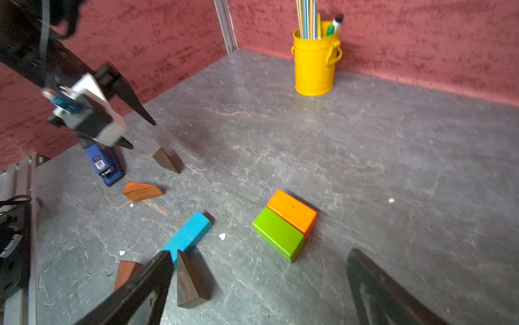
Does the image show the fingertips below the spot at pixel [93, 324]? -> No.
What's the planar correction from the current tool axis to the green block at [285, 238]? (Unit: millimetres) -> The in-plane displacement from the gripper axis to the green block at [285, 238] amounts to 33 mm to the right and 89 mm down.
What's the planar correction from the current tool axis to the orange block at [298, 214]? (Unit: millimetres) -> The sideways and vertical offset from the gripper's axis to the orange block at [298, 214] is 52 mm to the right and 75 mm down.
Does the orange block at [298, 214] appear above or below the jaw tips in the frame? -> In the frame, the orange block at [298, 214] is above the jaw tips.
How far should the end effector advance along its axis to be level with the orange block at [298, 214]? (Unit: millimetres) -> The orange block at [298, 214] is 116 mm ahead.
